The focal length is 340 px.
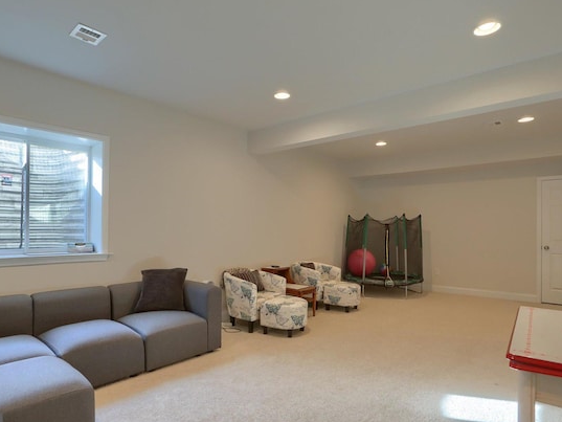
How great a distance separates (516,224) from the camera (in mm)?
6198

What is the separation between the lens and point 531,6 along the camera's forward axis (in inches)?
86.2

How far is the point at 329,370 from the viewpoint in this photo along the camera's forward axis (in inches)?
118

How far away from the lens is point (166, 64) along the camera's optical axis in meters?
2.88

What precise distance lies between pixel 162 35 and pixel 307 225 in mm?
4255

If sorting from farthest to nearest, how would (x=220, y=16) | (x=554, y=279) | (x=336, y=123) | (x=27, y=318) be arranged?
(x=554, y=279), (x=336, y=123), (x=27, y=318), (x=220, y=16)

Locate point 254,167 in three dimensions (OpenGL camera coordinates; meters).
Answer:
(-0.40, 0.67, -5.10)

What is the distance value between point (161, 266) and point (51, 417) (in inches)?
86.3

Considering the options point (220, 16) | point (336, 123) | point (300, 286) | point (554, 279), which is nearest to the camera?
point (220, 16)

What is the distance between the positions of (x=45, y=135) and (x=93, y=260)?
4.28 feet

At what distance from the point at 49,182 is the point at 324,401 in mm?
3247

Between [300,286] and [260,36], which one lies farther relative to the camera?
[300,286]

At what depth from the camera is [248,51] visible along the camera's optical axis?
269 centimetres

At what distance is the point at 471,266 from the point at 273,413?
224 inches

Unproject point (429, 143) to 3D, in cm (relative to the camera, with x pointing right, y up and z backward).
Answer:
(245, 111, -570)

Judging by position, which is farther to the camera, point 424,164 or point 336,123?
point 424,164

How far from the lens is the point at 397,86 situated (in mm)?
3369

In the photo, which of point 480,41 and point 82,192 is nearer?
point 480,41

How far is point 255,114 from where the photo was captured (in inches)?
167

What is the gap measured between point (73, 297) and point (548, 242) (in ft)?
23.1

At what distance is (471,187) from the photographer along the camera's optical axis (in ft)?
21.8

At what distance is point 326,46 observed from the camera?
263cm

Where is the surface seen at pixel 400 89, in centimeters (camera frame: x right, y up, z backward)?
(119, 122, -344)
